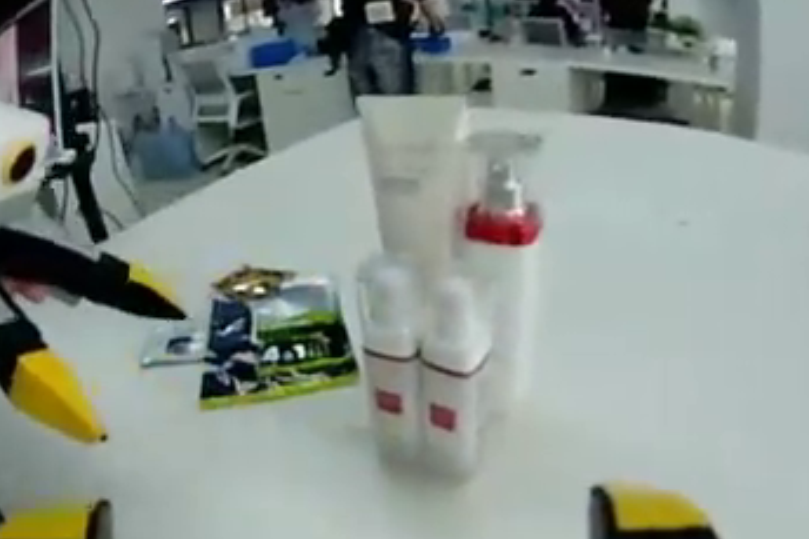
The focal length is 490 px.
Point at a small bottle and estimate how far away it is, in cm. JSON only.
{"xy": [457, 342], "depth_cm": 20.8}
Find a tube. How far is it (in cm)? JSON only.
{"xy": [415, 154], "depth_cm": 24.5}
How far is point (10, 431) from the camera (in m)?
0.314
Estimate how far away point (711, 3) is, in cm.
363.1
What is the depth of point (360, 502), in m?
0.246
